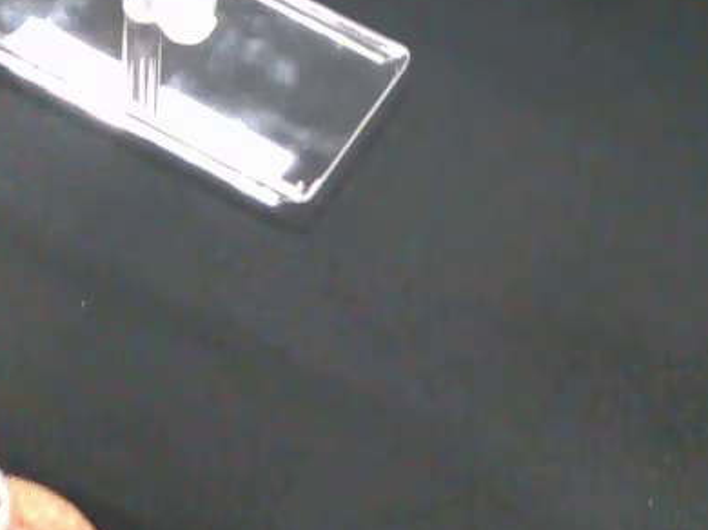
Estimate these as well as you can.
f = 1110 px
The base plate @ (260, 97) and point (569, 13) are 16.0 cm apart.
The distance from the camera to the base plate @ (260, 97) is 43.3 cm.
Judging by eye, point (124, 402) is 35.4 cm from the camera.
The camera is separated from point (256, 323) by 37.8 cm.
Relative to the camera, point (569, 13) sits at a depth of 50.1 cm.
The camera's distance to point (17, 302) comes out to 36.8 cm.
In the real scene, point (256, 323) and point (124, 402) are separated by 5.1 cm, point to point.
